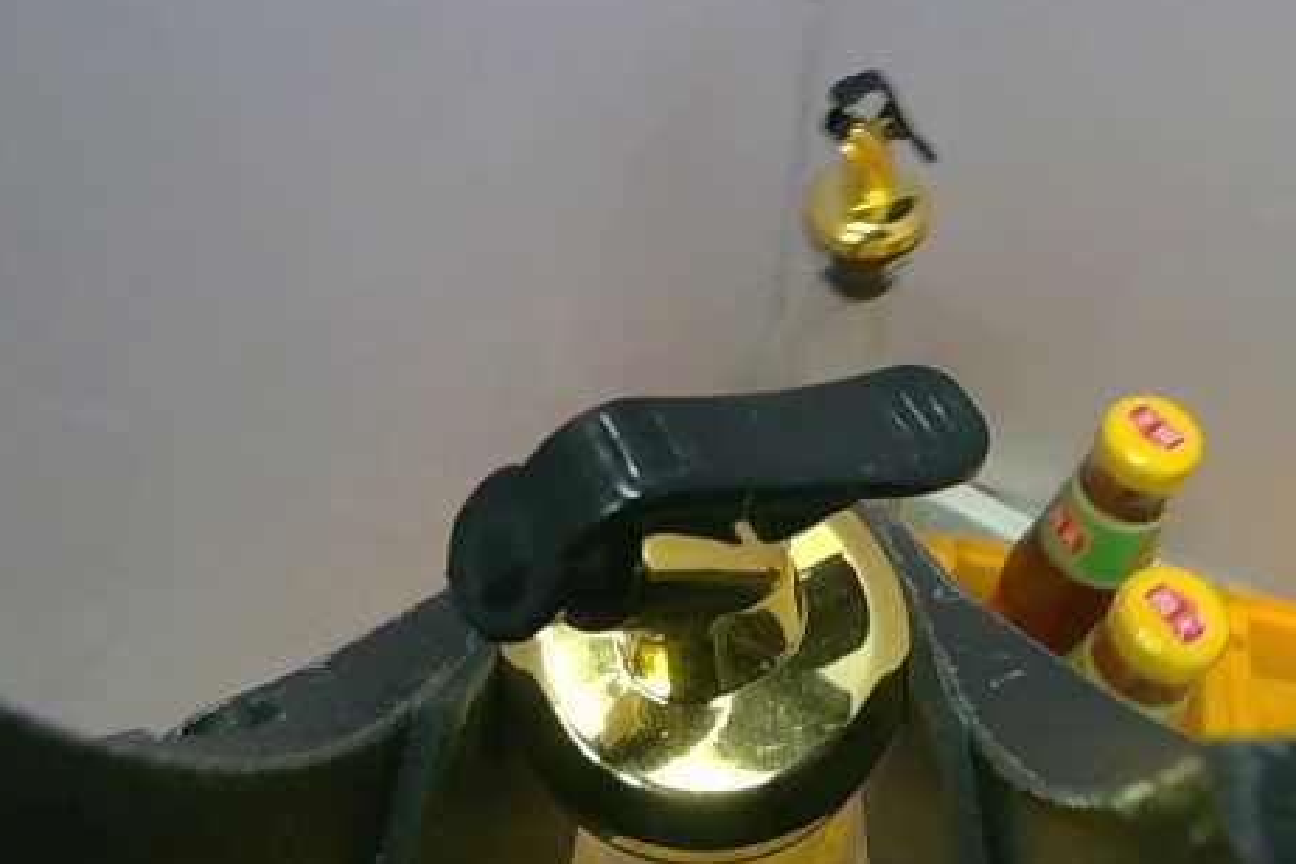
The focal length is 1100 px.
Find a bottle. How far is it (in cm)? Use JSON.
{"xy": [1095, 534], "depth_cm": 37.7}
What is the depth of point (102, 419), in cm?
20.5
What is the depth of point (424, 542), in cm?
32.8
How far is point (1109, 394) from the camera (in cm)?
48.5
